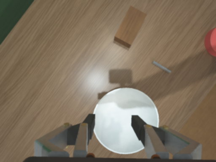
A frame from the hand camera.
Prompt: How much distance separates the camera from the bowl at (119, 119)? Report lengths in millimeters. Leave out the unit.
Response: 285

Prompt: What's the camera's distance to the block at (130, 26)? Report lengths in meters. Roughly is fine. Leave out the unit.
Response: 0.26

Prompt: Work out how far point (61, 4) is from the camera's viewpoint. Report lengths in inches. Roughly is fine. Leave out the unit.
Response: 11

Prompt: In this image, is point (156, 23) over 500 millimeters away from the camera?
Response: Nope.

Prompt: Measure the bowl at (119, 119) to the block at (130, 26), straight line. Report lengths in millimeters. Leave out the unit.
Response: 266

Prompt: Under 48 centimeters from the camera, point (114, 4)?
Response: Yep.

